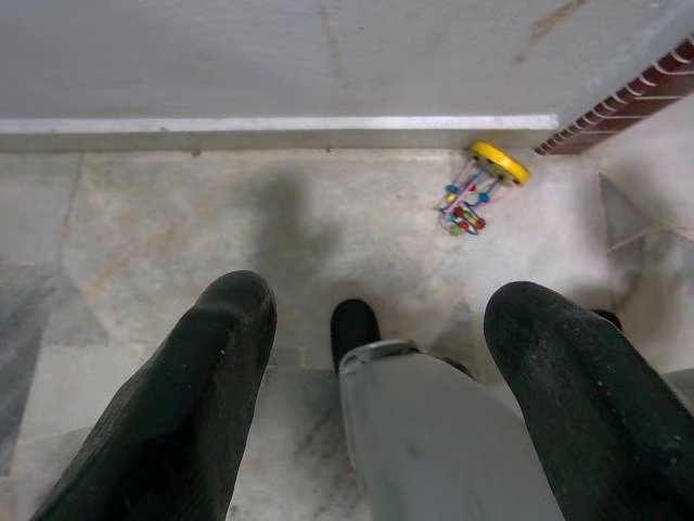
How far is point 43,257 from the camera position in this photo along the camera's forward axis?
662 mm

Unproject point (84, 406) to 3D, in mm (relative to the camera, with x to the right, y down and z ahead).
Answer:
(-397, 219, 649)

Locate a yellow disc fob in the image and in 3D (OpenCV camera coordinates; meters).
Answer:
[477, 191], at (0.187, -0.100, 0.648)

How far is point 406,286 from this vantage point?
653mm

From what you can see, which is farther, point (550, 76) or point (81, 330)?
point (81, 330)

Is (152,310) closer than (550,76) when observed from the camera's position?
No

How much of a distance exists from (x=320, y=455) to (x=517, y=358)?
0.61 meters

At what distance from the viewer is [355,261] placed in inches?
25.85

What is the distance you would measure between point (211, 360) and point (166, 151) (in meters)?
0.68

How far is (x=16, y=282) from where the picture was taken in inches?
26.02

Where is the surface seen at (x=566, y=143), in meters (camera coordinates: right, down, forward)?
(0.291, -0.156, 0.590)

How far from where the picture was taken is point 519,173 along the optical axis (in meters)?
0.57

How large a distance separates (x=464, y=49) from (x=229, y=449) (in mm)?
417

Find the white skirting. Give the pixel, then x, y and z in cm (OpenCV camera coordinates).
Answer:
(270, 130), at (-10.7, -17.2, 58.8)

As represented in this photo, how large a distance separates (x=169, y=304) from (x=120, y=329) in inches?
3.24

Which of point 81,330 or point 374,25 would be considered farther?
point 81,330

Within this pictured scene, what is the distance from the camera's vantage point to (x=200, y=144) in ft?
2.09

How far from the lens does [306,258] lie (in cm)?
65.9

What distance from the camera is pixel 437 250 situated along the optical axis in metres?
0.65
